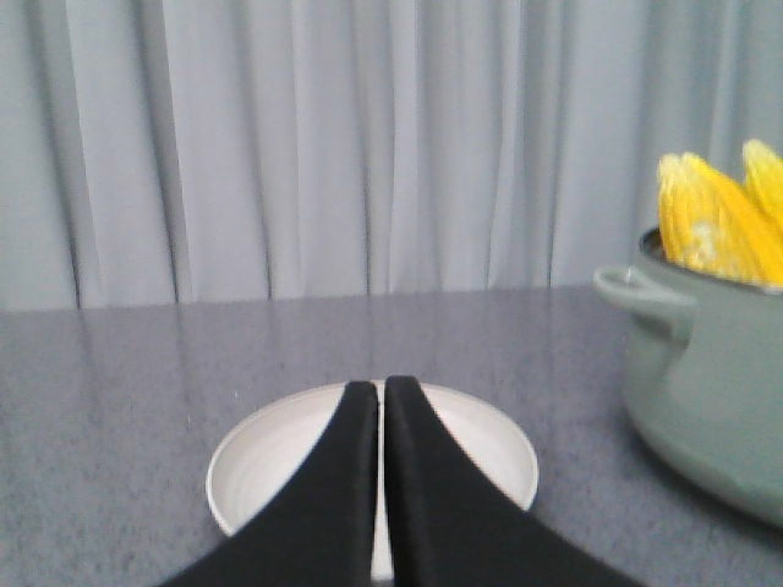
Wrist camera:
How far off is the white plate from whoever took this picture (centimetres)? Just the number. 39.9
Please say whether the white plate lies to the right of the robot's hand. No
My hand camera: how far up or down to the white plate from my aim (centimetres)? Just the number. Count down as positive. 19.0
